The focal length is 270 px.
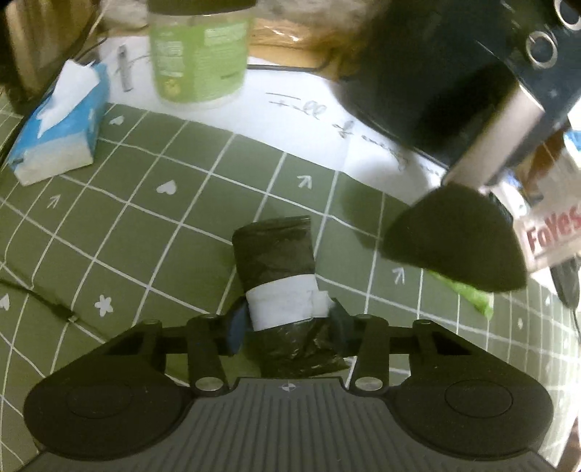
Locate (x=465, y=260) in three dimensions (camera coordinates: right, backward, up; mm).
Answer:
(122, -157, -14)

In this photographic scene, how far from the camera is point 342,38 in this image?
300 millimetres

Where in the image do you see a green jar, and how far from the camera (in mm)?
(199, 61), 172 mm

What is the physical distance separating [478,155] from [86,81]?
31.6 centimetres

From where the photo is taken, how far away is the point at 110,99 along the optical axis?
20.6 cm

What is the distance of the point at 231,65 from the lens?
192mm

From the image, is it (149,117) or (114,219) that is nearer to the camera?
(114,219)

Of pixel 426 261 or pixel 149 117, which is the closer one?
pixel 426 261

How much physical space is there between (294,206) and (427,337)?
0.140 meters

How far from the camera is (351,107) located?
0.861 ft

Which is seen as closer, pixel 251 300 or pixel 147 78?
pixel 251 300

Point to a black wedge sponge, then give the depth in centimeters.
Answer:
(457, 236), 15.4 centimeters

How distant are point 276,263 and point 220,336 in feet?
0.163

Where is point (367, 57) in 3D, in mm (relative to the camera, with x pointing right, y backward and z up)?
(75, -205, 174)

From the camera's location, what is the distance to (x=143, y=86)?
220mm

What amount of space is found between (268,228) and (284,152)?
0.349 ft

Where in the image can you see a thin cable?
(36,297)

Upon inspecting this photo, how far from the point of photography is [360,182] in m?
0.222

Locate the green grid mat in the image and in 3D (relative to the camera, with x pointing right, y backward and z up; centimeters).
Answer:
(152, 225), at (-9.2, -16.7, 1.1)

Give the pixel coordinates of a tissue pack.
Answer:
(58, 134)

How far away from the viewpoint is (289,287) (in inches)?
5.07

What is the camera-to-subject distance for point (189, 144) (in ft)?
0.658
